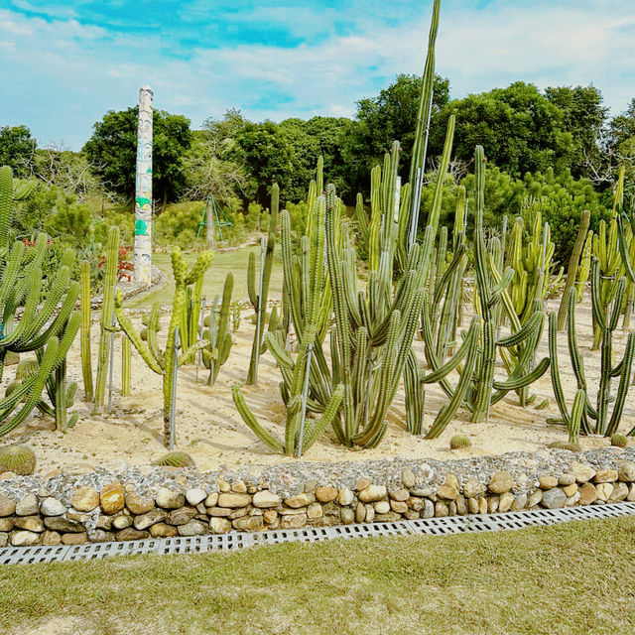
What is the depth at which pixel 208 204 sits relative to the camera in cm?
1702

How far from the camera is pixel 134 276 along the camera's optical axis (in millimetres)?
10820

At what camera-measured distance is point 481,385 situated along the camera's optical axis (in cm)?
425

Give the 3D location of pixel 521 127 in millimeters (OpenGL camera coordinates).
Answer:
(7110, 6625, -21047)

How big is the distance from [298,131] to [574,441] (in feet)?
82.8

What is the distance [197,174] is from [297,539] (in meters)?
19.2

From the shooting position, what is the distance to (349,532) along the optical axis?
278 cm

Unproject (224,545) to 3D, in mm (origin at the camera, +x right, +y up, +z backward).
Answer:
(-405, -995, -2637)

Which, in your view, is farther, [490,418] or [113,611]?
[490,418]

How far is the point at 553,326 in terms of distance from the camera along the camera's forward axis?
3.95 meters

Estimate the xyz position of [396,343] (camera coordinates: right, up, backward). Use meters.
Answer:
(0.45, -0.15, -3.42)

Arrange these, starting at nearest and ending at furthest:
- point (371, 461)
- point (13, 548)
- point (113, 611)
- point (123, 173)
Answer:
point (113, 611) → point (13, 548) → point (371, 461) → point (123, 173)

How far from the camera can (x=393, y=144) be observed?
4.02 m

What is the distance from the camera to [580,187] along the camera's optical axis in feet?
47.5

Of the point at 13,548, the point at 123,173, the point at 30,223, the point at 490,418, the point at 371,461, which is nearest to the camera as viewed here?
the point at 13,548

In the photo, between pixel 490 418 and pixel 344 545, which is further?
pixel 490 418

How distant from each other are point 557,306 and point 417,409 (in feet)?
21.6

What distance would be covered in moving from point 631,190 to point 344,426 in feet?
13.3

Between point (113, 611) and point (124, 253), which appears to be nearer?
point (113, 611)

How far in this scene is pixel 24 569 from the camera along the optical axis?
2.35 m

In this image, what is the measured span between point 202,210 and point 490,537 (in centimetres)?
1644

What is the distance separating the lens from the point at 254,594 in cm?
223

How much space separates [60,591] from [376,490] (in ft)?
4.68
